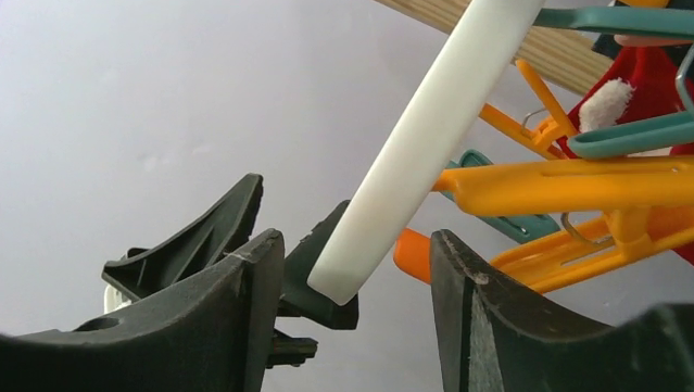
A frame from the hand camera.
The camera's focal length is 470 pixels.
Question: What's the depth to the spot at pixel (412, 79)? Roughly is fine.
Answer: approximately 539 mm

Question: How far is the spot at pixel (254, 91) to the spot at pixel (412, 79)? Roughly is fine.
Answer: approximately 185 mm

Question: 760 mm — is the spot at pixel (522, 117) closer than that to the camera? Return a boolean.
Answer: true

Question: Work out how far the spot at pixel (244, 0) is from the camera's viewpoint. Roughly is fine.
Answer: approximately 539 mm

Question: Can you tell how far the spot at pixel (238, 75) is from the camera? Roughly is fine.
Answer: approximately 555 mm

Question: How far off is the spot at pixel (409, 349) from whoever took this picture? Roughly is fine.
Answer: approximately 613 mm

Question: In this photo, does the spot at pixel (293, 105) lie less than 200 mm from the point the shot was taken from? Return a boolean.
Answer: false

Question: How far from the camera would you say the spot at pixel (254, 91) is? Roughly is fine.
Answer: approximately 557 mm

